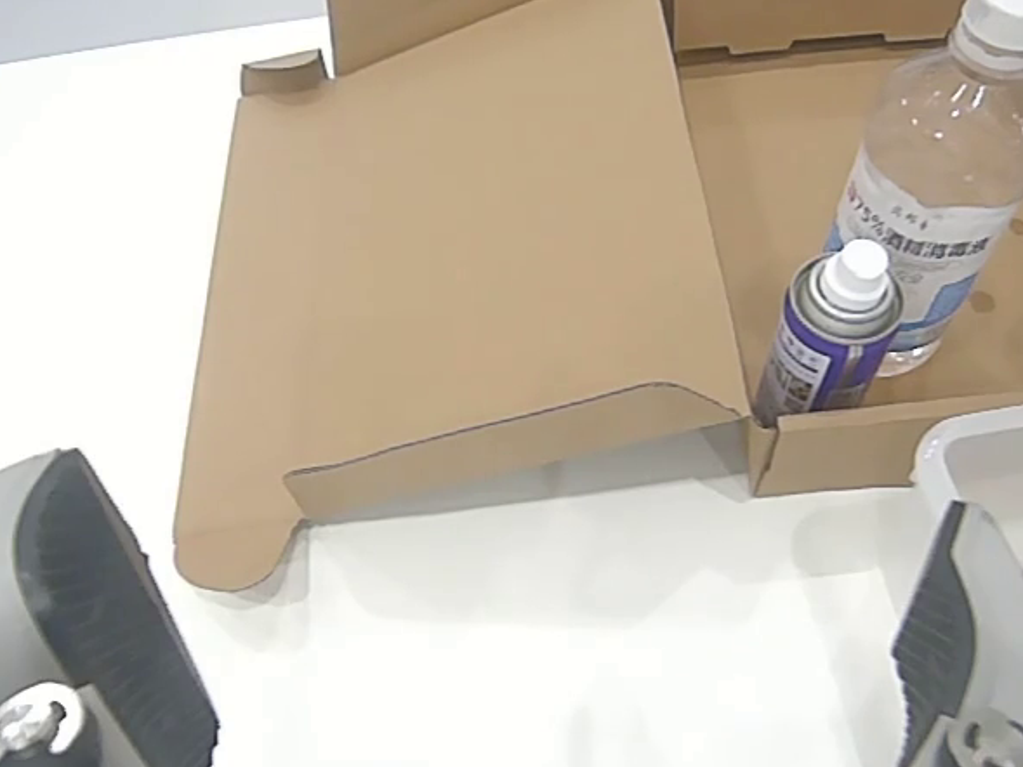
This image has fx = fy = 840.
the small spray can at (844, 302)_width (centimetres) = 4.1
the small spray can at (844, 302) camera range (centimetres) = 30.4
